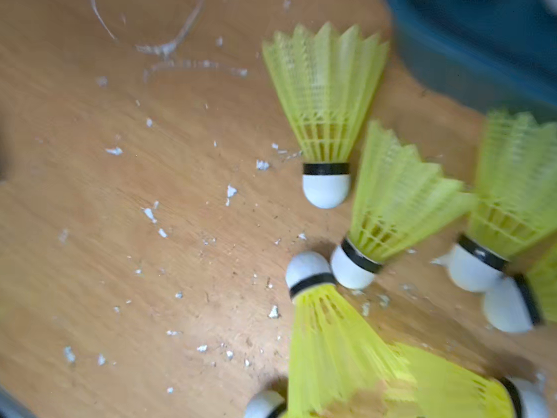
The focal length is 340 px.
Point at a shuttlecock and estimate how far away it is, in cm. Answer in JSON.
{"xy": [409, 202], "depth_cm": 16.6}
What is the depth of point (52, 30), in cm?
23.2
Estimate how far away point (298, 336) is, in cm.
17.6
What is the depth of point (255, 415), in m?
0.18
